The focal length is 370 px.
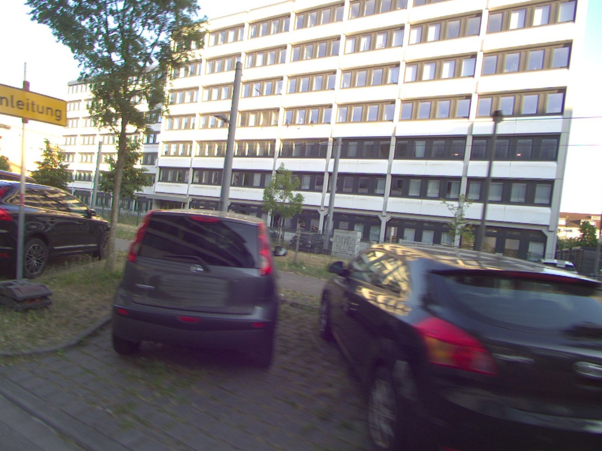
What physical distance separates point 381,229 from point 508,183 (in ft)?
33.0

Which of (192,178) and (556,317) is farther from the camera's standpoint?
(192,178)

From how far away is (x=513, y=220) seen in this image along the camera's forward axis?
27795 millimetres

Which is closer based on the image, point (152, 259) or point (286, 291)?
point (152, 259)

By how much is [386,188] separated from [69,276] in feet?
94.7

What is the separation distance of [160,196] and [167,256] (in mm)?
44655

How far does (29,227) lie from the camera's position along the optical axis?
6.27 m

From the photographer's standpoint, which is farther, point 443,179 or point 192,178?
point 192,178

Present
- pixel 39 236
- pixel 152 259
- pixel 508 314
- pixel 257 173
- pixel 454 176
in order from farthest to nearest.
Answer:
pixel 257 173
pixel 454 176
pixel 39 236
pixel 152 259
pixel 508 314

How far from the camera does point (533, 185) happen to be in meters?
27.7

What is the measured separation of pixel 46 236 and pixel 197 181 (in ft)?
130

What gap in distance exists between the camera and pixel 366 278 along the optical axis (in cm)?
424

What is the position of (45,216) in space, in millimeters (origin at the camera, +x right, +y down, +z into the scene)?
(-4788, -161, 6783)

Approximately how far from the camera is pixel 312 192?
36.2 m

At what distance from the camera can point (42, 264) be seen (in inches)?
262

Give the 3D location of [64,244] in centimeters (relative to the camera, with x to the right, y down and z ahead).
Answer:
(-477, 37, 731)

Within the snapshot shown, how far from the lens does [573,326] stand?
2238 millimetres

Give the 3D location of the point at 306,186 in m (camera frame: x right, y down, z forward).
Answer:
(0.55, -3.75, 37.07)

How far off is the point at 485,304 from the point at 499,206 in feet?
96.7

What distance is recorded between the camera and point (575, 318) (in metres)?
2.23

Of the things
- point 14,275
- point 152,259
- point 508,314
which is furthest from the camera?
point 14,275

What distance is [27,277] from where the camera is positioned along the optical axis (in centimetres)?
630

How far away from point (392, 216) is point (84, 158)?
60.4 metres
